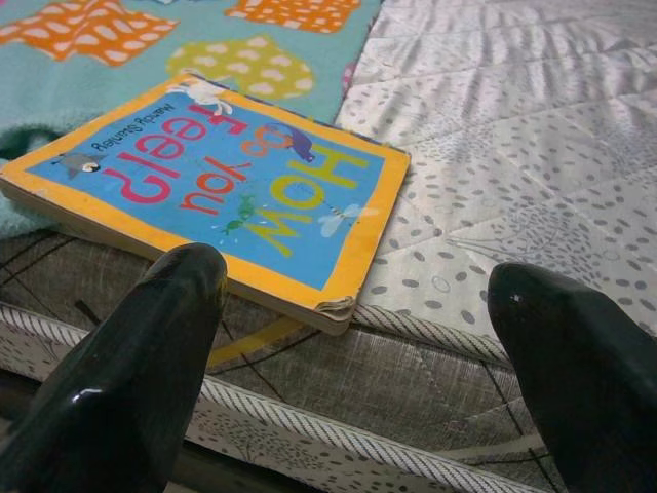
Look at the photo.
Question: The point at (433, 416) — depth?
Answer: 20.8 centimeters.

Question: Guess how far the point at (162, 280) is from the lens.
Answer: 7.6 centimeters.

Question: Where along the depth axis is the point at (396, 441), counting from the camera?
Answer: 22.5 centimeters.

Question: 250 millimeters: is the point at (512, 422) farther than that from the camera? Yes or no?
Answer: No.

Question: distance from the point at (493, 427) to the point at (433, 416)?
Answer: 2.8 centimeters.

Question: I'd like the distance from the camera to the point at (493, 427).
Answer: 20.2 centimeters.

